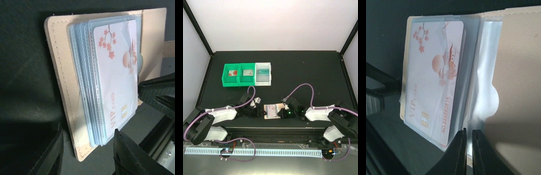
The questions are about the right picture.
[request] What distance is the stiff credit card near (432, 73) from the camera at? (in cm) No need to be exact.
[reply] 11cm
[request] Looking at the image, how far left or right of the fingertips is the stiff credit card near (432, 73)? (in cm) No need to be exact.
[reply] Left 3cm
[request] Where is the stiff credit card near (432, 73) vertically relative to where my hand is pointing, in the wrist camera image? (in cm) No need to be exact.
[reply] Up 3cm
